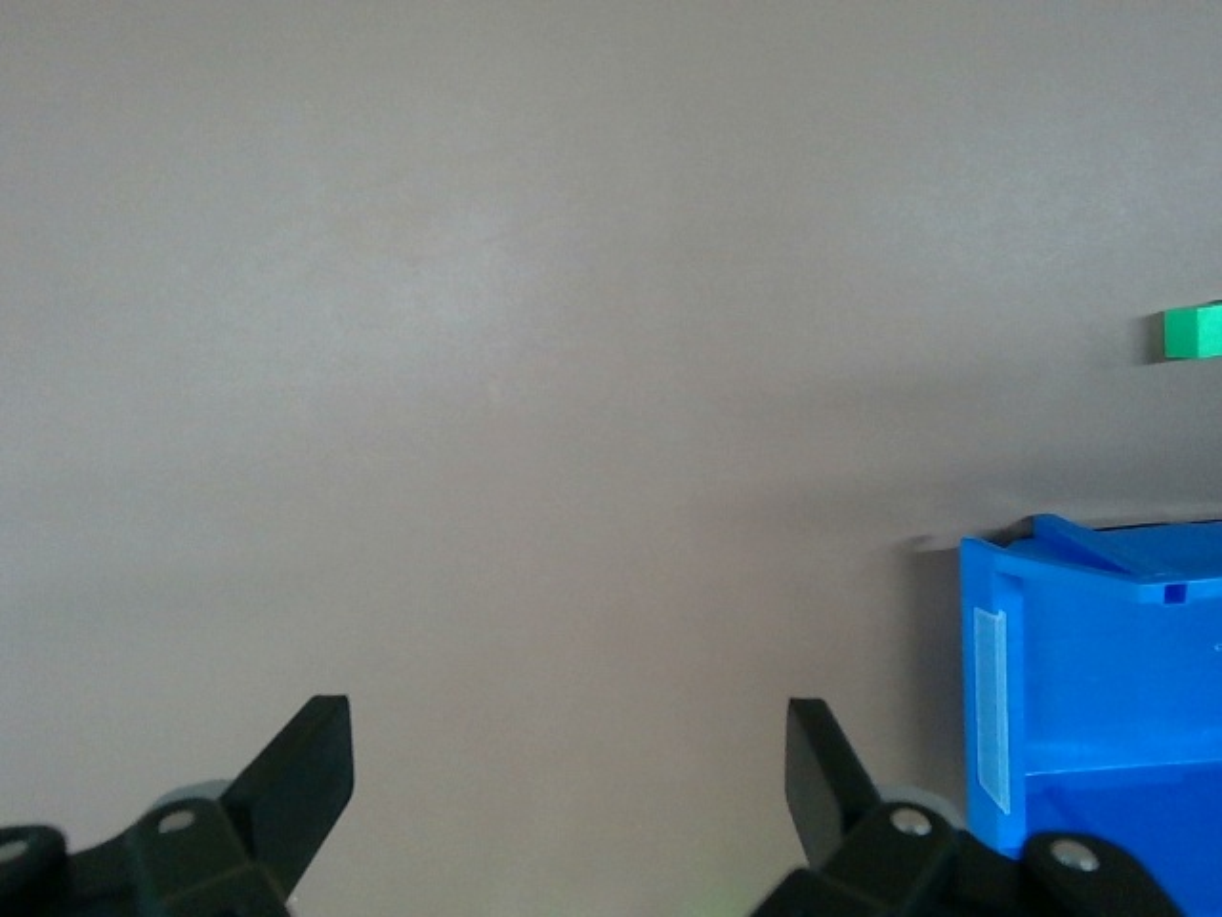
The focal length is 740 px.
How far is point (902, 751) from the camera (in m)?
0.61
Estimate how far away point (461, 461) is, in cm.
59.1
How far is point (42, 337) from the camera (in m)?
0.60
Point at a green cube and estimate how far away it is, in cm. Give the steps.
Position in the image: (1194, 335)
Endpoints: (1191, 308), (1191, 360)
Apparent size = 360 - 308 = 52 px
Actual size: about 3.6 cm
Depth = focal length * actual size / apparent size = 740 * 3.6 / 52 = 51.2 cm
